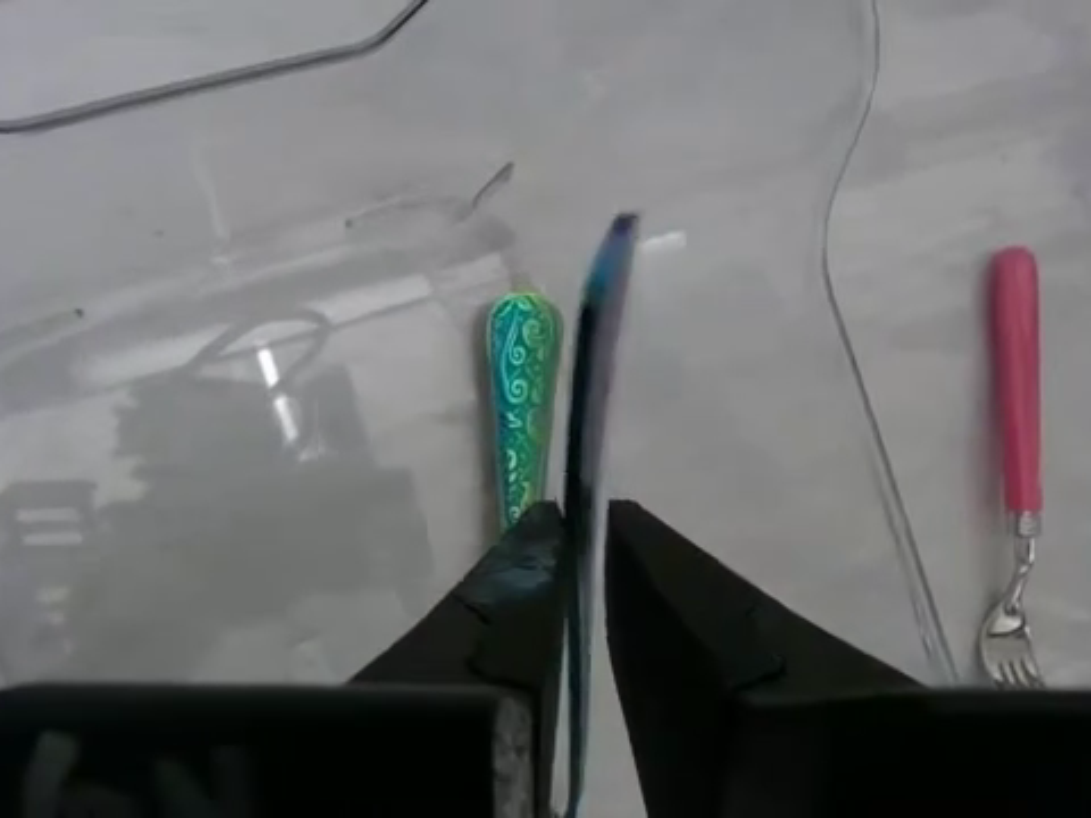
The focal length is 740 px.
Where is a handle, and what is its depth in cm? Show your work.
Pixel: (1012, 264)
Opposite edges: (1013, 248), (1019, 516)
Span in the image = √((1019 - 1013)² + (516 - 248)²) = 268 px
Physical span ≈ 9.7 cm
Depth = focal length × physical span / span in the image = 740 × 9.7 / 268 = 26.8 cm
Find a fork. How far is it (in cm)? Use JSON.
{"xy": [1008, 657], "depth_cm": 26.5}
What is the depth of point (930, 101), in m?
0.257
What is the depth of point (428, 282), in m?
0.185
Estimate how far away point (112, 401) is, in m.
0.157
